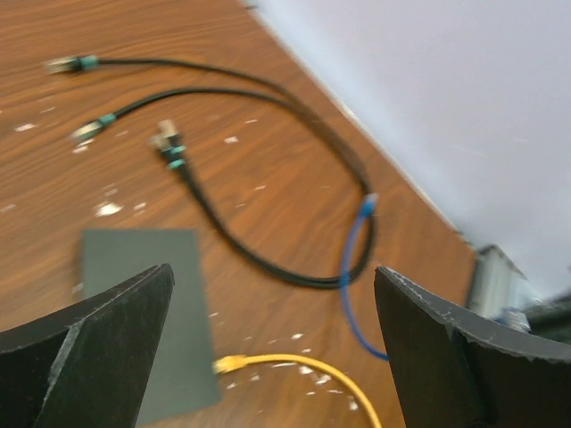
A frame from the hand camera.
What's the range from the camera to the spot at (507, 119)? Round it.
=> 23 inches
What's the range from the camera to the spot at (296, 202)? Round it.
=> 18 inches
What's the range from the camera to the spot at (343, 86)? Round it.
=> 28 inches
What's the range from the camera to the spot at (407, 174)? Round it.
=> 27 inches
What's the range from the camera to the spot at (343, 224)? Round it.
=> 19 inches
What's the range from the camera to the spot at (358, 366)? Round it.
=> 16 inches
